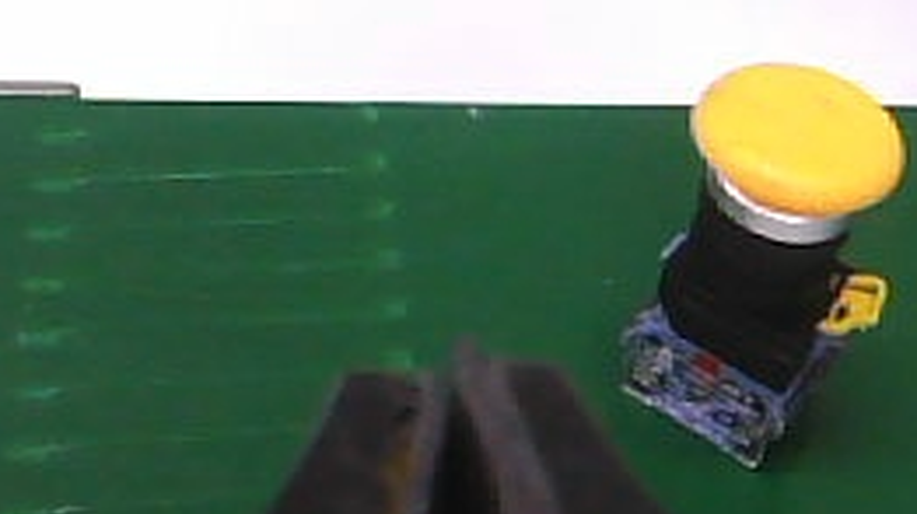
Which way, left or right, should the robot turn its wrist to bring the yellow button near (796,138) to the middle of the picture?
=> right
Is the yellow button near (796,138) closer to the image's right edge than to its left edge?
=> yes
